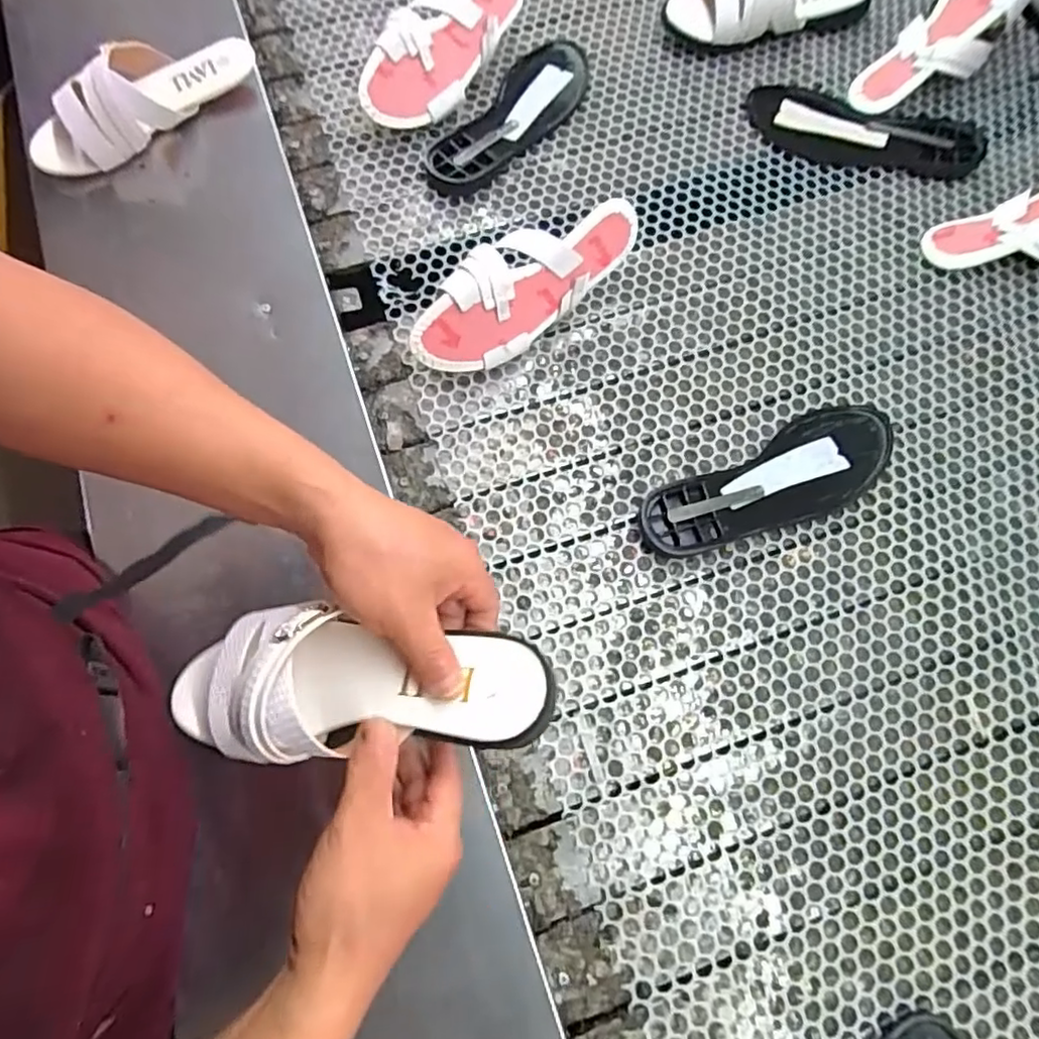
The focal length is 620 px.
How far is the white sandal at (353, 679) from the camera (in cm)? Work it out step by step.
Edge pixels: (170, 694), (550, 664)
Actual size ≈ 21.7 cm
Size in the image = √((550 - 170)² + (694 - 664)²) = 381 px
Depth = focal length · actual size / size in the image = 620 · 21.7 / 381 = 35.3 cm
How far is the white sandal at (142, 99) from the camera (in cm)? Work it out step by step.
Edge pixels: (46, 173), (242, 38)
Actual size ≈ 22.9 cm
Size in the image = √((242 - 46)² + (173 - 38)²) = 238 px
Depth = focal length · actual size / size in the image = 620 · 22.9 / 238 = 59.7 cm
